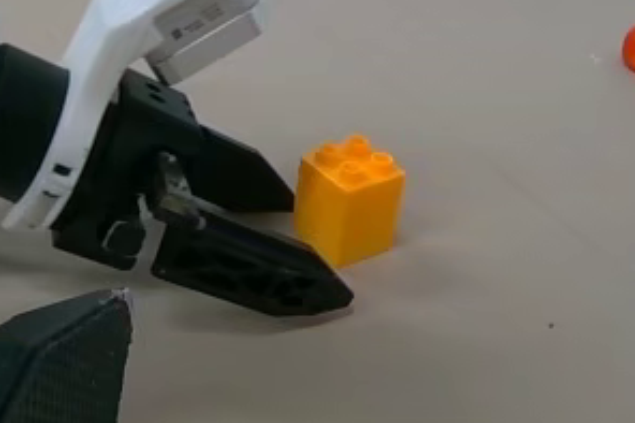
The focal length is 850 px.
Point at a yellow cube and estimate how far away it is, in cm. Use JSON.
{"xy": [350, 185], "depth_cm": 31.8}
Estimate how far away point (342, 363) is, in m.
0.291
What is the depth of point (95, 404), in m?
0.086
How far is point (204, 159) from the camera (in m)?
0.315
